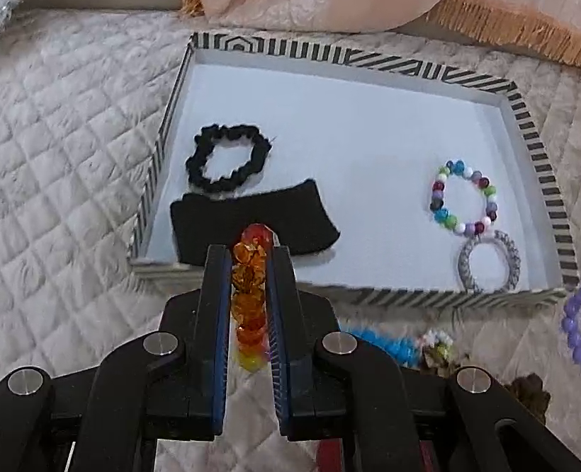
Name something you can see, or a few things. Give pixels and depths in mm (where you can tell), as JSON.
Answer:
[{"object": "black cloth band", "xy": [297, 219]}, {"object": "rainbow bead bracelet", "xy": [249, 303]}, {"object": "silver ring bracelet", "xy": [488, 262]}, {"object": "striped tray", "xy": [531, 134], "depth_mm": 364}, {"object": "multicolour bead bracelet", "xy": [461, 199]}, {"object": "black scrunchie", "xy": [229, 155], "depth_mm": 340}]

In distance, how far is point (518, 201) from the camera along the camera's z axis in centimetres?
35.9

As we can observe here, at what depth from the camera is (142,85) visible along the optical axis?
0.37m

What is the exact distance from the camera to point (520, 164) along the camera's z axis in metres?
0.38

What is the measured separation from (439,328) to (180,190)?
21.6 cm

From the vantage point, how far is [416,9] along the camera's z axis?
409 millimetres

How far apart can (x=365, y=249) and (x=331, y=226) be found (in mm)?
39

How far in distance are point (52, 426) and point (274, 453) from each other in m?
0.21

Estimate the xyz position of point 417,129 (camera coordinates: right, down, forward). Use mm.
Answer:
(118, -94, 381)

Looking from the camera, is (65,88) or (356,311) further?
(65,88)

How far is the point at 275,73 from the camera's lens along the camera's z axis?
390mm

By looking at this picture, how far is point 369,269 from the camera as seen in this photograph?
31.0 cm

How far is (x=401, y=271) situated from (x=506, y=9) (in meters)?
0.34

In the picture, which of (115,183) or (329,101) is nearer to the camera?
(115,183)

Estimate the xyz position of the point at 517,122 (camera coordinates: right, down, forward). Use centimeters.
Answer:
(22.9, -10.2, 38.3)

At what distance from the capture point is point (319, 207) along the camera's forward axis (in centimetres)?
30.1

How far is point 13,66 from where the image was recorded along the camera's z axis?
0.36m

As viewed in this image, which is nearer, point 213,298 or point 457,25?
point 213,298
